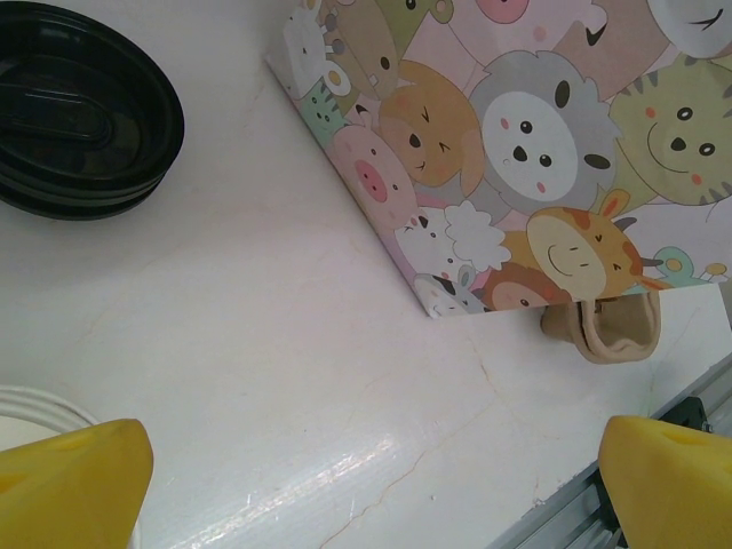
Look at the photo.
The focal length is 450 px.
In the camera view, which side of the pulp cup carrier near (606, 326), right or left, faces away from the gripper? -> right
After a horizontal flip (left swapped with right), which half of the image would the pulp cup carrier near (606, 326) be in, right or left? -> left
